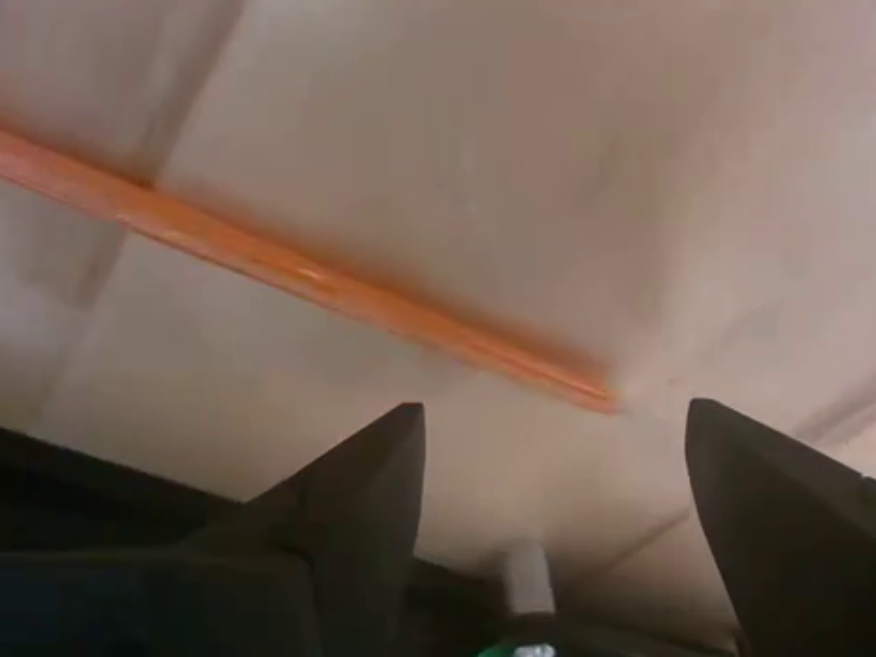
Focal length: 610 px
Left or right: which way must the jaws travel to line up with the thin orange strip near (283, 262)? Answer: left
